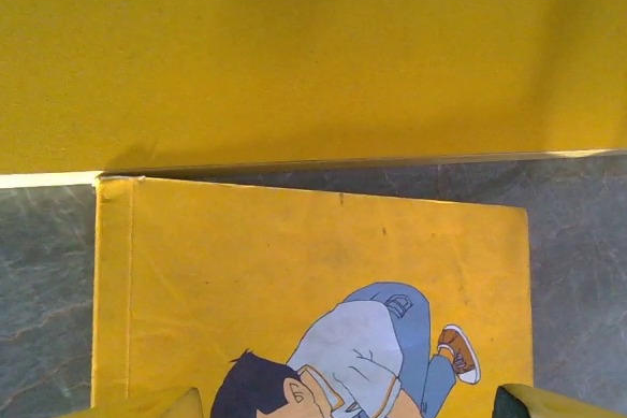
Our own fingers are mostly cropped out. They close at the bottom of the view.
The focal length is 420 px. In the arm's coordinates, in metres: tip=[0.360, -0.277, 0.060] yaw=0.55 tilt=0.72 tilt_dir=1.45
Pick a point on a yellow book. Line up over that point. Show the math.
Yellow book: at (347, 331)
Going straight down, the gripper lands at: (292, 381)
Error right in the image ≈ 0.018 m
Error up in the image ≈ 0.014 m
Image right, in the arm's axes = (cos(yaw), sin(yaw)) = (cos(0.55), sin(0.55)) = (0.853, 0.523)
Image up, in the arm's axes = (-sin(yaw), cos(yaw)) = (-0.523, 0.853)
Move = error right × image right + error up × image up = 0.018 × (0.853, 0.523) + 0.014 × (-0.523, 0.853) = (0.008, 0.021) m
Goal = tip + move = (0.360, -0.277) + (0.008, 0.021) = (0.368, -0.256) m
Length of the move = √(0.008² + 0.021²) = 0.022 m
Already lined up (within 0.02 m)? 0.022 ≥ 0.02, so no
